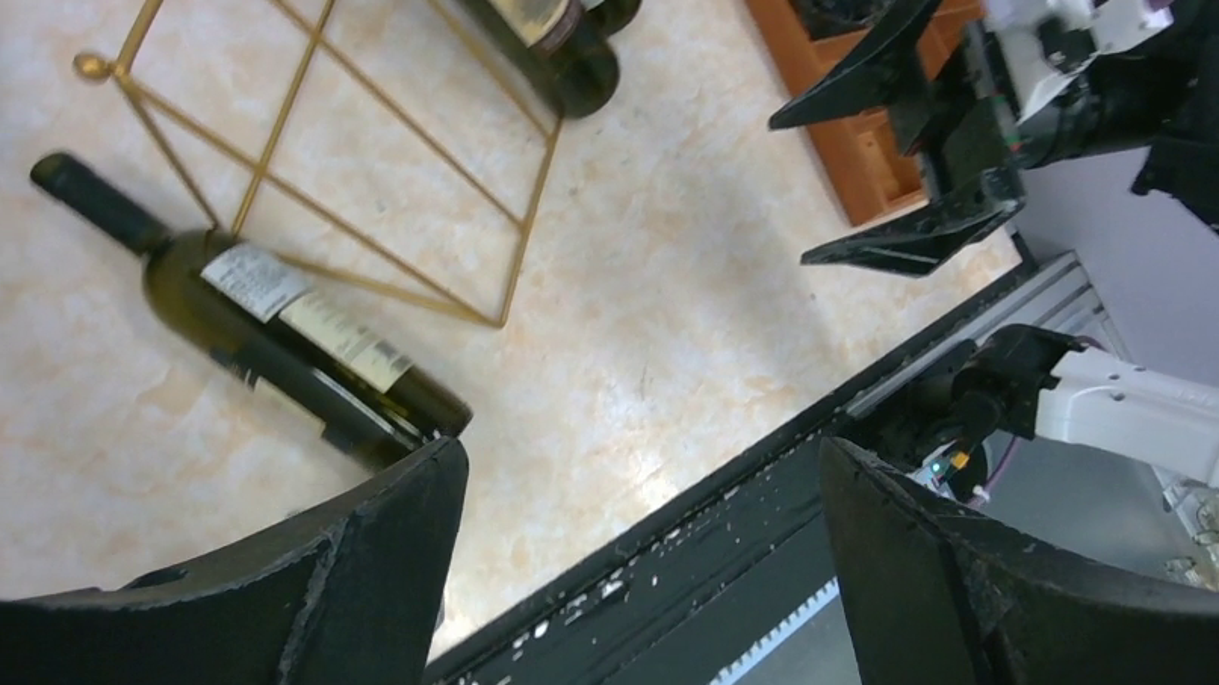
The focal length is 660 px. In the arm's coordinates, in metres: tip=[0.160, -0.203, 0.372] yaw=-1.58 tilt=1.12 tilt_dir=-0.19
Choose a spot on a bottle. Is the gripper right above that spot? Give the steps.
Bottle: pixel (226, 294)
Going straight down, the gripper lands at: (471, 491)
Error right in the image ≈ -0.156 m
Error up in the image ≈ 0.109 m
Image right, in the arm's axes = (cos(yaw), sin(yaw)) = (cos(-1.58), sin(-1.58)) = (-0.009, -1.000)
Image up, in the arm's axes = (-sin(yaw), cos(yaw)) = (1.000, -0.009)
Move = error right × image right + error up × image up = -0.156 × (-0.009, -1.000) + 0.109 × (1.000, -0.009) = (0.110, 0.155) m
New position = tip + move = (0.160, -0.203) + (0.110, 0.155) = (0.270, -0.048) m
Length of the move = √(0.110² + 0.155²) = 0.190 m
Lined up (within 0.02 m)? 0.190 ≥ 0.02, so no
